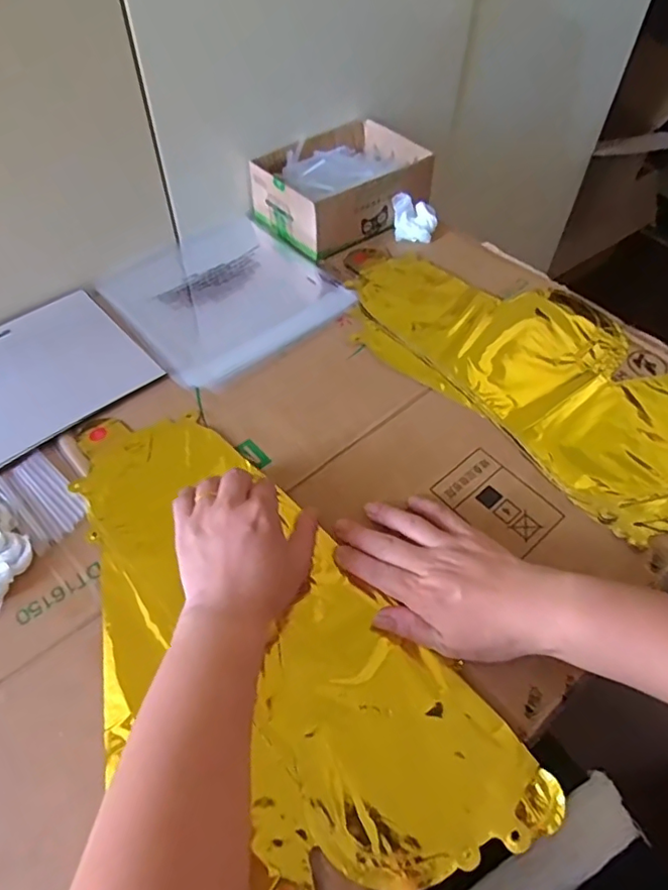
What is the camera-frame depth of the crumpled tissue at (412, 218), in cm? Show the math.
Edges: (407, 194), (407, 242)
Physical size parallel to the image plane ≈ 5.7 cm
Size in pixels = 242 - 194 = 48 px
Focal length ≈ 570 px
Distance = focal length × physical size / size in pixels = 570 × 5.7 / 48 = 67.7 cm
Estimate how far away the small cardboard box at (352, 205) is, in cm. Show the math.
Edges: (258, 221), (430, 151)
Physical size parallel to the image plane ≈ 22.3 cm
Size in pixels = √((430 - 258)² + (221 - 151)²) = 186 px
Distance = focal length × physical size / size in pixels = 570 × 22.3 / 186 = 68.3 cm
